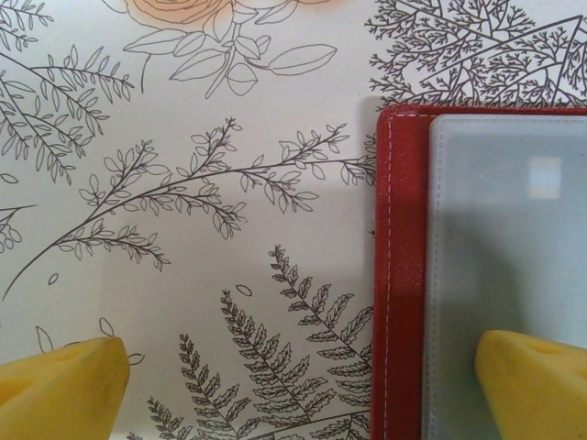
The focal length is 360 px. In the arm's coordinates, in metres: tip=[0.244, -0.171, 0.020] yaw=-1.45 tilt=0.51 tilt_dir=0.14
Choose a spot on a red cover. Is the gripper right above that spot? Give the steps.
Red cover: pixel (402, 124)
Where the gripper would land: (303, 341)
Gap right in the image ≈ 0.028 m
Gap up in the image ≈ 0.060 m
Image right, in the arm's axes = (cos(yaw), sin(yaw)) = (cos(-1.45), sin(-1.45)) = (0.121, -0.993)
Image up, in the arm's axes = (-sin(yaw), cos(yaw)) = (0.993, 0.121)
Move = gap right * image right + gap up * image up = 0.028 * (0.121, -0.993) + 0.060 * (0.993, 0.121) = (0.063, -0.021) m
Goal = tip + move = (0.244, -0.171) + (0.063, -0.021) = (0.307, -0.192) m
Distance to move = sqrt(0.063^2 + (-0.021)^2) = 0.066 m
Lined up (within 0.02 m)? 0.066 >= 0.02, so no
